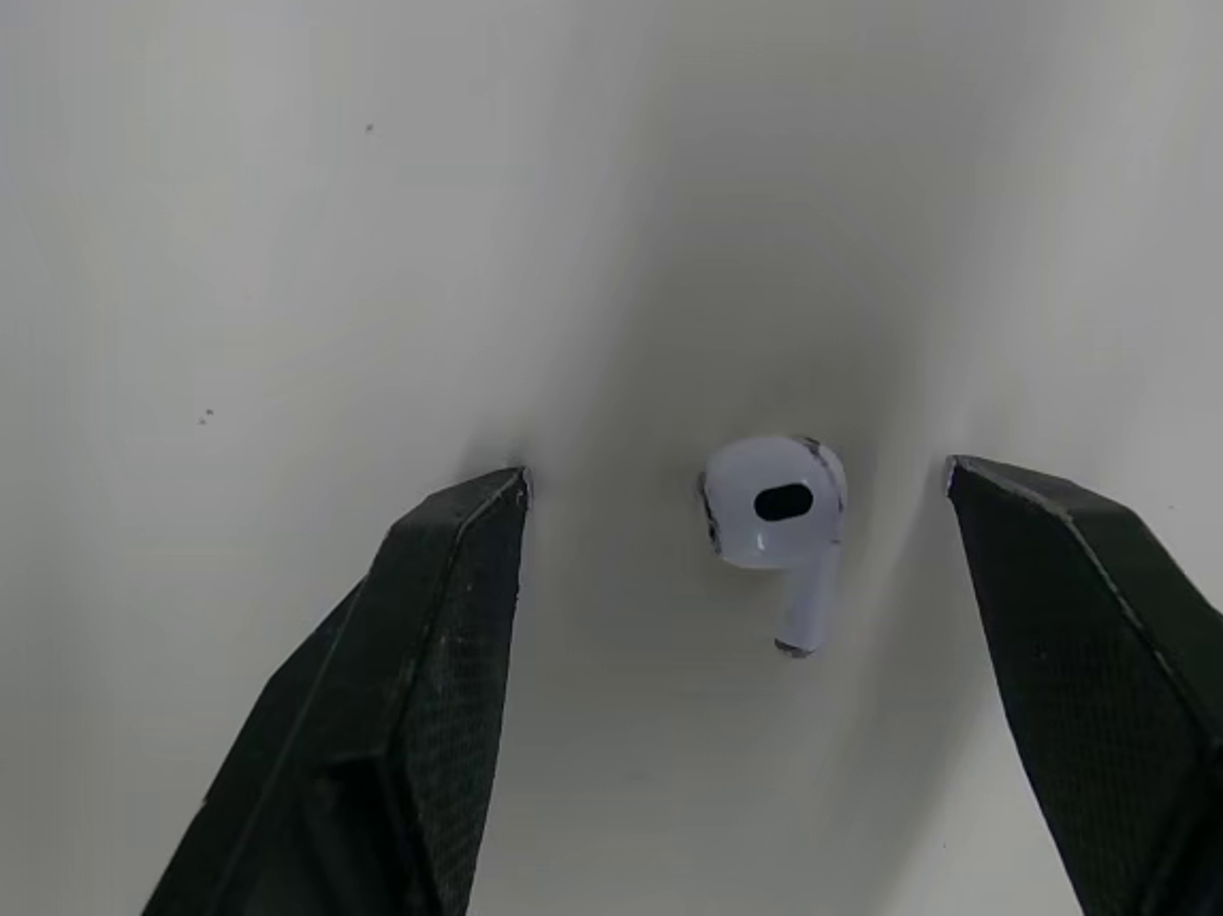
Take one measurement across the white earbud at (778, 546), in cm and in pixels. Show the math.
Physical size ≈ 1.6 cm
Endpoints: (713, 546), (837, 546)
Apparent size = 837 - 713 = 124 px
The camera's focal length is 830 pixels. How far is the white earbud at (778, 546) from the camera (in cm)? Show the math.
Distance = focal length · physical size / apparent size = 830 · 1.6 / 124 = 10.7 cm
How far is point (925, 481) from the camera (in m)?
0.108
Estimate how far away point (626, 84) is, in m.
0.089
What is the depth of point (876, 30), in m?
0.090
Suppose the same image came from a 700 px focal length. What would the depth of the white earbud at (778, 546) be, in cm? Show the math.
Distance = focal length · physical size / apparent size = 700 · 1.6 / 124 = 9.0 cm
